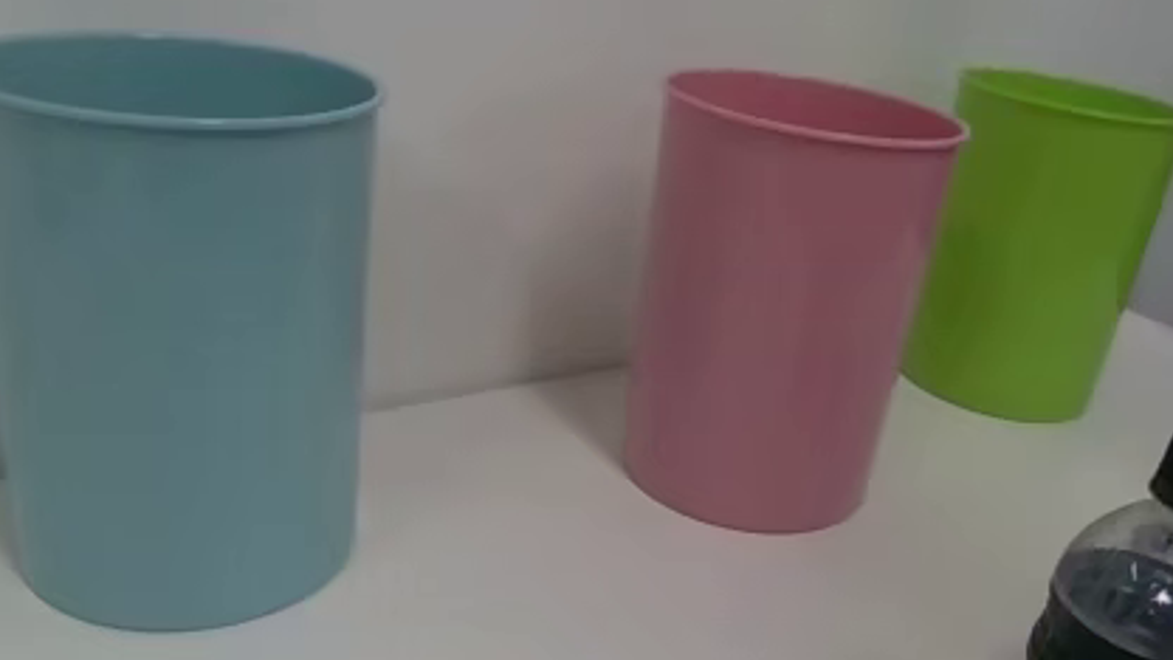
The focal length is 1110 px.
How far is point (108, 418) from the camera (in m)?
0.397
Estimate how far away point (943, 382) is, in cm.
75.5
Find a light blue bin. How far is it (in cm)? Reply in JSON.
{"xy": [173, 317], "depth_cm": 38.2}
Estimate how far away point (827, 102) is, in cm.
62.4
